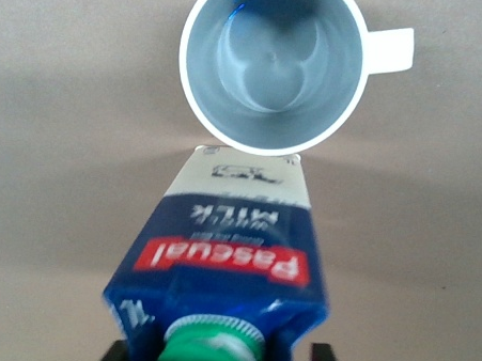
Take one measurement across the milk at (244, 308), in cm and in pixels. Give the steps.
True size ~ 6.6 cm
Edges: (110, 308), (327, 308)
Size in the image = 327 - 110 = 217 px
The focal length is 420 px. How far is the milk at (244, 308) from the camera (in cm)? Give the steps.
Depth = focal length * true size / size in the image = 420 * 6.6 / 217 = 12.8 cm
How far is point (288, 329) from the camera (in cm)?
12.4
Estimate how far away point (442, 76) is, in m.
0.266
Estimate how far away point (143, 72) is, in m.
0.276
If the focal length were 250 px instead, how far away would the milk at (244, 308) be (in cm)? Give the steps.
Depth = focal length * true size / size in the image = 250 * 6.6 / 217 = 7.6 cm
